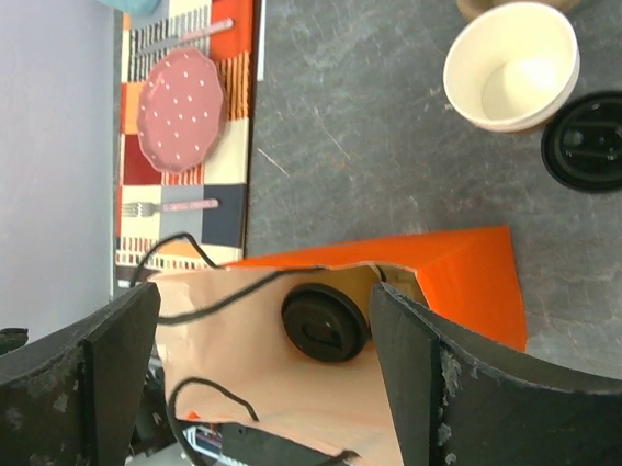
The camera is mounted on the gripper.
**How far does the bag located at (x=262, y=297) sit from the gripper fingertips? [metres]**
0.257 m.

